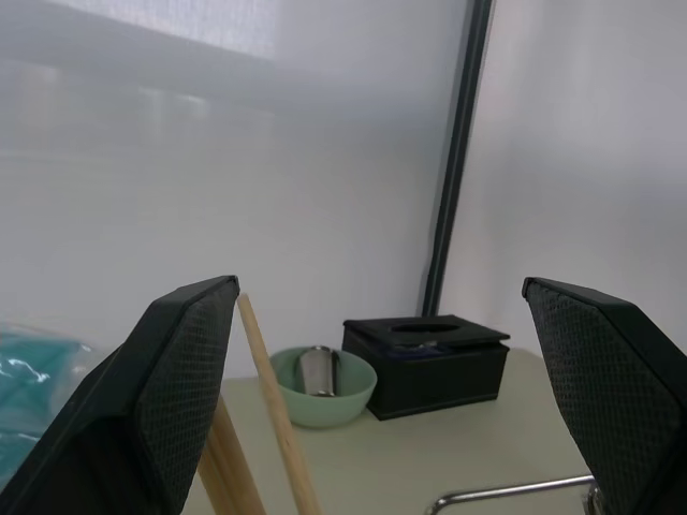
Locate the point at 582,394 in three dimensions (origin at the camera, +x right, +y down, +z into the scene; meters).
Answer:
(0.045, 0.025, 0.079)

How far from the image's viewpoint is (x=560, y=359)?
8.7 centimetres

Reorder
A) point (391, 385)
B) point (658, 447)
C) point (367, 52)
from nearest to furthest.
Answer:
1. point (658, 447)
2. point (391, 385)
3. point (367, 52)

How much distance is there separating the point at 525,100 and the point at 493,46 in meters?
0.14

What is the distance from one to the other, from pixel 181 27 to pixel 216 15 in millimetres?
57

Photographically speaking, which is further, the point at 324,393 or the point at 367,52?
the point at 367,52

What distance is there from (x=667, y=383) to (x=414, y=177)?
840 mm

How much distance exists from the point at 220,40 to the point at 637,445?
28.24 inches

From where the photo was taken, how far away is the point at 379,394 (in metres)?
0.51

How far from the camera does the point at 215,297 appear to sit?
88mm

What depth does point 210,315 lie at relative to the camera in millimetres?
85

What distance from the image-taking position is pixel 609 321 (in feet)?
0.24

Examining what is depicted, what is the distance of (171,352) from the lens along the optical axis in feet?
0.22

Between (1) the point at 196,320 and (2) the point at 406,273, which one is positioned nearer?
(1) the point at 196,320

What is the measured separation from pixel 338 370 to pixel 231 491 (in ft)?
1.34

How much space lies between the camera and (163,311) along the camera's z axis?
74 millimetres

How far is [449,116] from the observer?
2.897ft

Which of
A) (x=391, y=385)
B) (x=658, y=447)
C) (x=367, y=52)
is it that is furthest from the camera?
(x=367, y=52)

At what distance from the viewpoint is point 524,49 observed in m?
0.82

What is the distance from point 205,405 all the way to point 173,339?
1.9 centimetres

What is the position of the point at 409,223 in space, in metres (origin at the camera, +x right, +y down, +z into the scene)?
(0.138, -0.075, 0.898)

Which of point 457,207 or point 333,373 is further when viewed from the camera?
point 457,207

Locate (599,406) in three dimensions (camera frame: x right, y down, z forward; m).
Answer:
(0.045, 0.026, 0.074)
